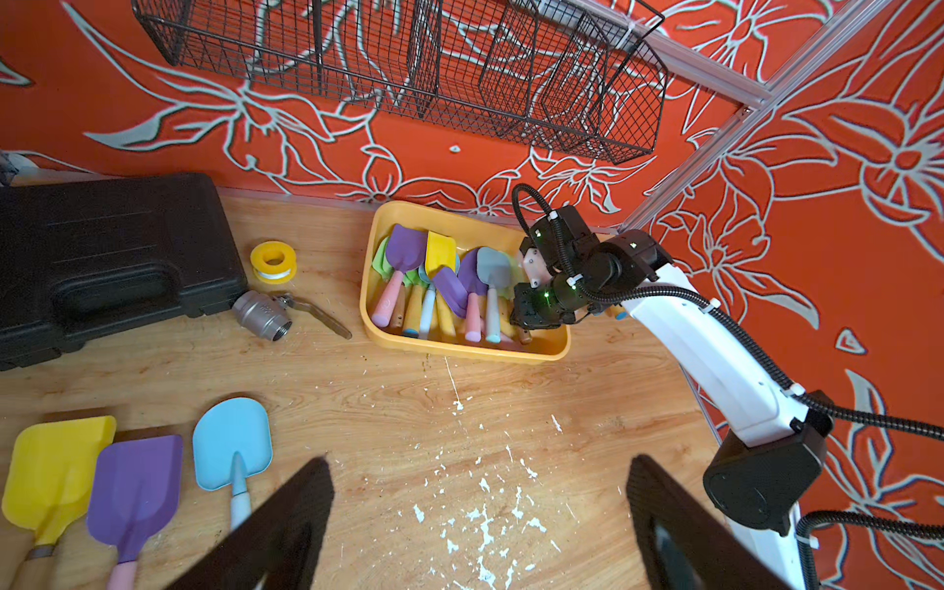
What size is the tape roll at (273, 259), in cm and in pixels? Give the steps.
Physical span ≈ 6.3 cm
Opposite edges: (271, 240), (275, 284)
Apparent span = √((275 - 271)² + (284 - 240)²) = 44 px
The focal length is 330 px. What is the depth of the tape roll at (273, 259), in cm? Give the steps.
Distance from the camera = focal length × physical span / apparent span = 330 × 6.3 / 44 = 47.2 cm
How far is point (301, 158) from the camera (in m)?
0.550
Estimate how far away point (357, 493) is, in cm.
40.8
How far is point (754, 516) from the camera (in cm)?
33.1
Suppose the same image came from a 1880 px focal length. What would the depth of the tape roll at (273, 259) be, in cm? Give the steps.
Distance from the camera = focal length × physical span / apparent span = 1880 × 6.3 / 44 = 269.2 cm
